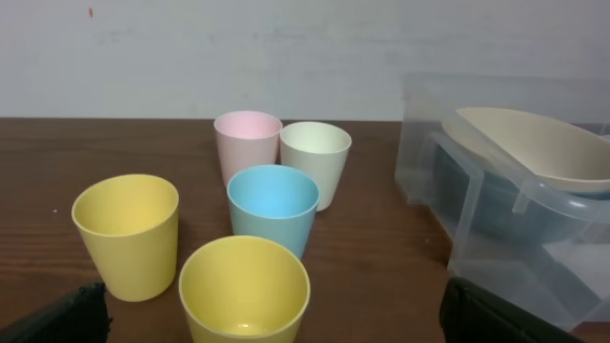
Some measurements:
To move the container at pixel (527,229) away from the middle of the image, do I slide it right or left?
right
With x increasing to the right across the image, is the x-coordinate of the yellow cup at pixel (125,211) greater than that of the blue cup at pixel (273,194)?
no
